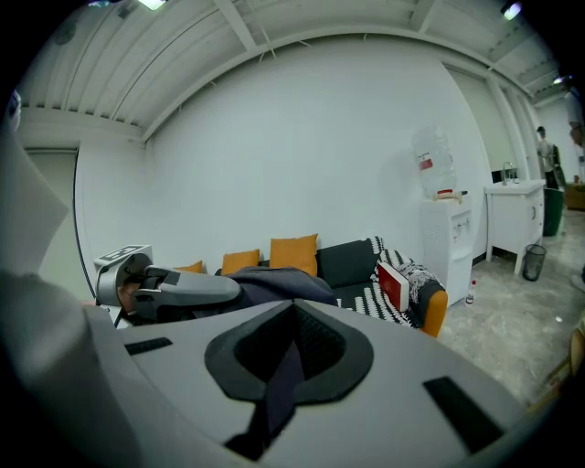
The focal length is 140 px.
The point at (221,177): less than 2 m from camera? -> Yes.
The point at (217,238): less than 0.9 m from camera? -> No.
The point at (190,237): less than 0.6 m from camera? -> No.
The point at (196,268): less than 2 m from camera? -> Yes.
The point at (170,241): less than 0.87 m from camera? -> No.
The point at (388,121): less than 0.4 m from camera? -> No.
